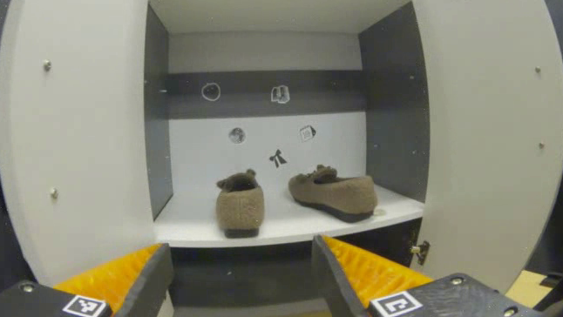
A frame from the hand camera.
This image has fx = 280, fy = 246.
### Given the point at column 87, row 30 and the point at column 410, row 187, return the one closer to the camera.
The point at column 87, row 30

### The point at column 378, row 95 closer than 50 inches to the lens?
Yes

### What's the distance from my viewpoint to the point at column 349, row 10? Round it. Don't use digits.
Twenty inches

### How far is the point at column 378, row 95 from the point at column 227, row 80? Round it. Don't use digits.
Fifteen inches

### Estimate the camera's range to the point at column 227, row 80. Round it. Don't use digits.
Twenty-six inches

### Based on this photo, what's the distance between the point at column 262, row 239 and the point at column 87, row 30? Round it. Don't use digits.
Sixteen inches

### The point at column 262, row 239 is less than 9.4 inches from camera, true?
No

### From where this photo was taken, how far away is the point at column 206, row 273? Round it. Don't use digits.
Twenty-five inches

